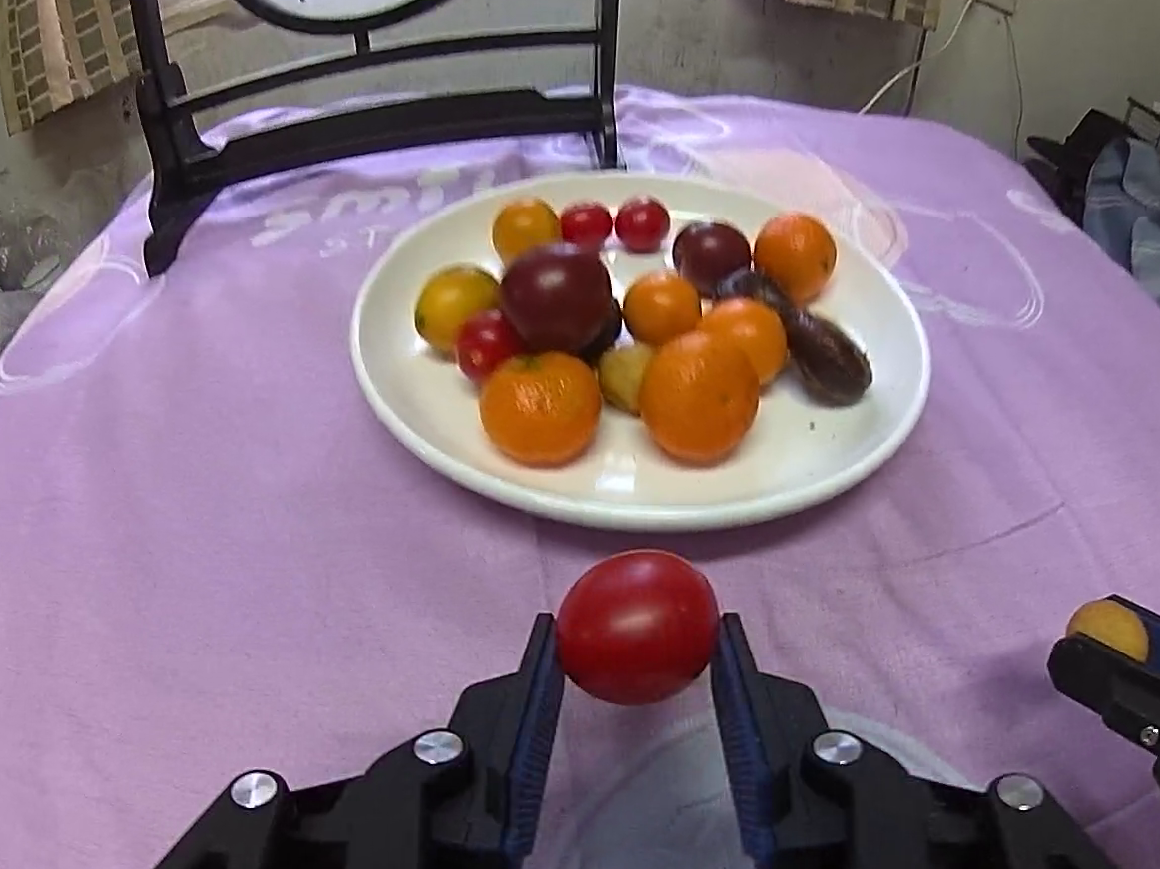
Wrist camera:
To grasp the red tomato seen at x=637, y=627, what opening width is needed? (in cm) My estimate is 3.0 cm.
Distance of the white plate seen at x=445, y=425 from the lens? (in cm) It's roughly 23.3 cm from the lens.
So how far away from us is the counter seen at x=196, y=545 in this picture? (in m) Roughly 0.198 m from the viewpoint.
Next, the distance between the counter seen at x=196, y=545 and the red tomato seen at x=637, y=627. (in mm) About 198 mm apart.
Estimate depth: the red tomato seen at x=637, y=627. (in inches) Roughly 4.2 in from the viewpoint.
